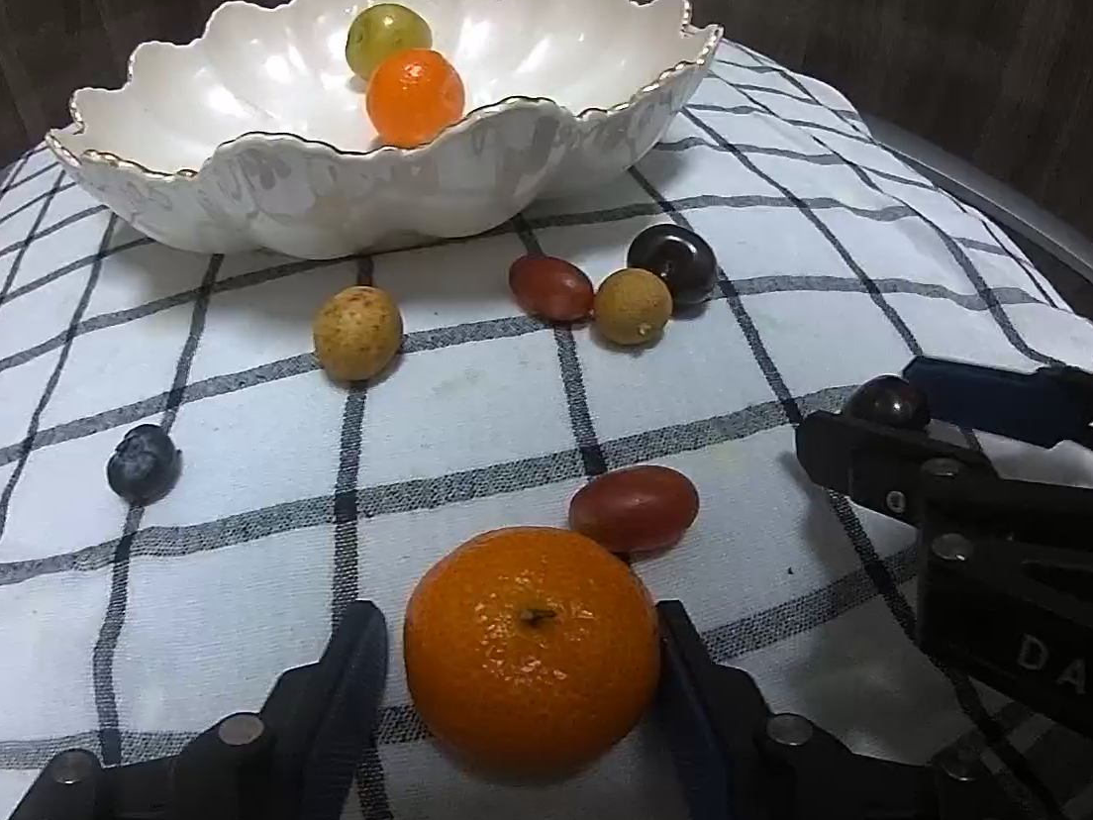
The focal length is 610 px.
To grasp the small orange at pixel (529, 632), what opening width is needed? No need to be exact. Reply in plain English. Edge to edge, the small orange at pixel (529, 632) spans 4 centimetres.
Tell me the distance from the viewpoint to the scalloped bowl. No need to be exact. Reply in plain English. From the lens, the scalloped bowl is about 23 centimetres away.
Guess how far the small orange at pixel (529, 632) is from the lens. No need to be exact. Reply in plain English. From the viewpoint of this photo, the small orange at pixel (529, 632) is 9 centimetres away.
